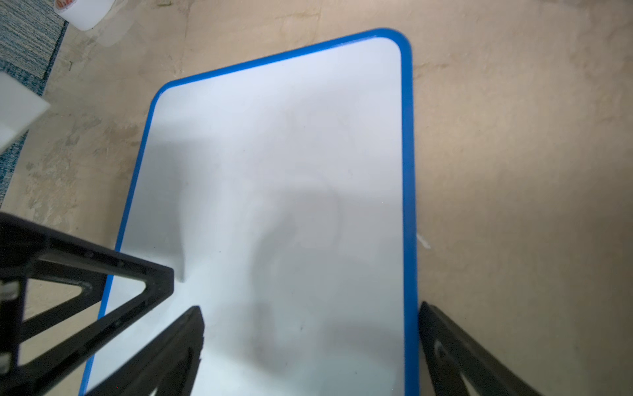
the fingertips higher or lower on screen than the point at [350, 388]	higher
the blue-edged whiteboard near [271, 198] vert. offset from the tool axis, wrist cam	up: 2.3cm
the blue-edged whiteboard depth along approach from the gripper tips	6.3cm
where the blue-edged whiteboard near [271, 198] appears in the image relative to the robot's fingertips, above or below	above
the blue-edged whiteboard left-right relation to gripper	left
